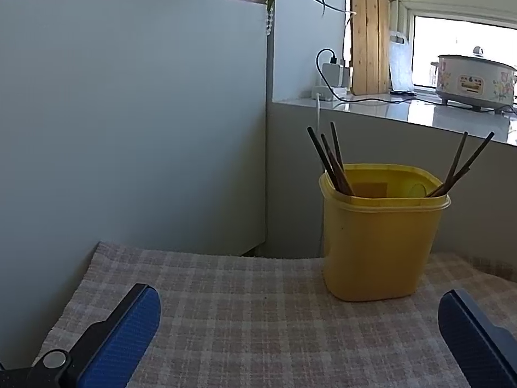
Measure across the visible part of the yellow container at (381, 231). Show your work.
Actual span ≈ 17.2 cm
Edges: (383, 164), (389, 298)
Span in the image = sqrt((389 - 383)^2 + (298 - 164)^2) = 134 px
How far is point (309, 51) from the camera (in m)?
0.715
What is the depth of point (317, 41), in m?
0.734
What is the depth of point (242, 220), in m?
0.700
